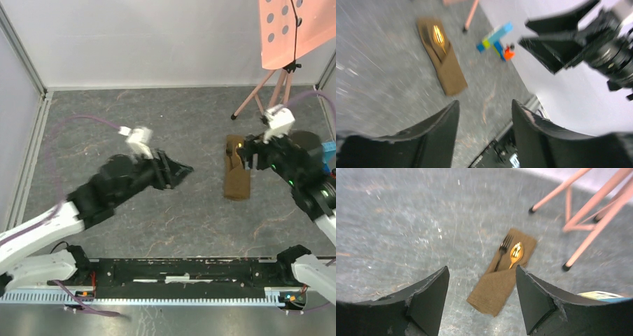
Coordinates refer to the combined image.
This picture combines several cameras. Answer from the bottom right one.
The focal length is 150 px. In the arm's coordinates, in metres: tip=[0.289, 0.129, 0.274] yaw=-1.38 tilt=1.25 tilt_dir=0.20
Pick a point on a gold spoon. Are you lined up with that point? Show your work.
Gold spoon: at (515, 252)
Where the gripper would land, going straight down: (484, 293)
Offset right in the picture ≈ 0.088 m
Offset up in the picture ≈ 0.112 m
Picture right, in the arm's axes = (cos(yaw), sin(yaw)) = (cos(-1.38), sin(-1.38)) = (0.190, -0.982)
Picture up, in the arm's axes = (-sin(yaw), cos(yaw)) = (0.982, 0.190)
Move = offset right * picture right + offset up * picture up = 0.088 * (0.190, -0.982) + 0.112 * (0.982, 0.190) = (0.127, -0.065) m
Goal = tip + move = (0.289, 0.129) + (0.127, -0.065) = (0.416, 0.064) m
Length of the move = sqrt(0.127^2 + (-0.065)^2) = 0.143 m
Lined up (within 0.02 m)? 0.143 >= 0.02, so no
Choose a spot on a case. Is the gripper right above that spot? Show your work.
Case: at (500, 282)
Where the gripper would land, going straight down: (484, 293)
Offset right in the picture ≈ 0.042 m
Offset up in the picture ≈ 0.030 m
Picture right, in the arm's axes = (cos(yaw), sin(yaw)) = (cos(-1.38), sin(-1.38)) = (0.190, -0.982)
Picture up, in the arm's axes = (-sin(yaw), cos(yaw)) = (0.982, 0.190)
Move = offset right * picture right + offset up * picture up = 0.042 * (0.190, -0.982) + 0.030 * (0.982, 0.190) = (0.037, -0.036) m
Goal = tip + move = (0.289, 0.129) + (0.037, -0.036) = (0.326, 0.093) m
Length of the move = sqrt(0.037^2 + (-0.036)^2) = 0.052 m
Lined up (within 0.02 m)? 0.052 >= 0.02, so no
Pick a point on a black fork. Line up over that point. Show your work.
Black fork: at (504, 249)
Where the gripper would land, going straight down: (484, 293)
Offset right in the picture ≈ 0.056 m
Offset up in the picture ≈ 0.122 m
Picture right, in the arm's axes = (cos(yaw), sin(yaw)) = (cos(-1.38), sin(-1.38)) = (0.190, -0.982)
Picture up, in the arm's axes = (-sin(yaw), cos(yaw)) = (0.982, 0.190)
Move = offset right * picture right + offset up * picture up = 0.056 * (0.190, -0.982) + 0.122 * (0.982, 0.190) = (0.130, -0.032) m
Goal = tip + move = (0.289, 0.129) + (0.130, -0.032) = (0.419, 0.097) m
Length of the move = sqrt(0.130^2 + (-0.032)^2) = 0.134 m
Lined up to begin with (within 0.02 m)? 0.134 >= 0.02, so no
